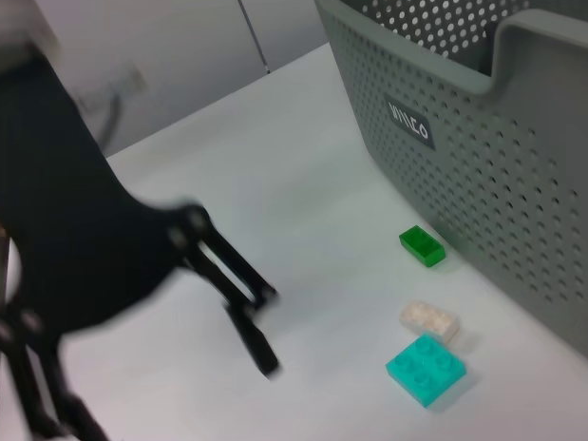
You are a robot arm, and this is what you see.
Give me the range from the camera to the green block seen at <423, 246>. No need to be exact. 386mm or so.
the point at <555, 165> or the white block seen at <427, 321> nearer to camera Going with the point at <555, 165>.
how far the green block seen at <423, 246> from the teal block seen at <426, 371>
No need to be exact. Estimated: 96mm.
